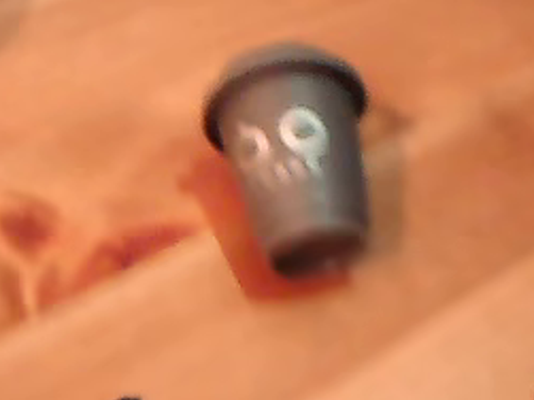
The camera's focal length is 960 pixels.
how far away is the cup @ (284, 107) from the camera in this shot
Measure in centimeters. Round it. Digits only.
19

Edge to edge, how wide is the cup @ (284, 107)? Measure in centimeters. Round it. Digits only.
3

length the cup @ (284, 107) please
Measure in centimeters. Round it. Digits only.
5

